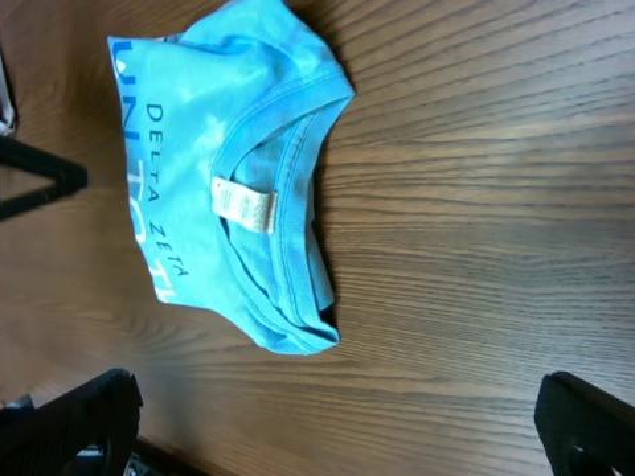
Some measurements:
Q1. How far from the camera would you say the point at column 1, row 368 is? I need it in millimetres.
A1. approximately 862 mm

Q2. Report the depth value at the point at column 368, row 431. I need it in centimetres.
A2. approximately 35.2 cm

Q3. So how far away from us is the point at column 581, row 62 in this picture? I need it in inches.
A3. approximately 7.8 in

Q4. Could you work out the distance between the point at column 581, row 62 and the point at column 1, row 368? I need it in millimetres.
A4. approximately 1052 mm

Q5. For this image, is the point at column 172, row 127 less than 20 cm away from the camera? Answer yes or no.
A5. no

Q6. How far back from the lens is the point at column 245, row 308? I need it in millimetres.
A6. approximately 334 mm

